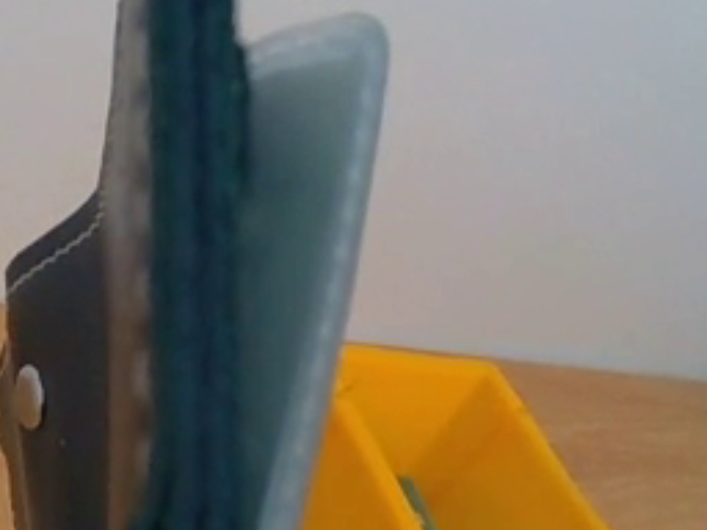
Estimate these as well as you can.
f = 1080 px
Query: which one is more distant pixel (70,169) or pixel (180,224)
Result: I think pixel (70,169).
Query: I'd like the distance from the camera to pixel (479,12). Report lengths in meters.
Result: Estimated at 0.547 m.
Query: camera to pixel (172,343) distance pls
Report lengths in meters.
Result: I'd estimate 0.068 m.
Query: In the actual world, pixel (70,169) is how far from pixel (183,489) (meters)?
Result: It comes to 0.455 m.
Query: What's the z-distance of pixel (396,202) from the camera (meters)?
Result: Somewhere near 0.610 m.
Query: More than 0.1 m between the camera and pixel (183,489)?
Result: No.
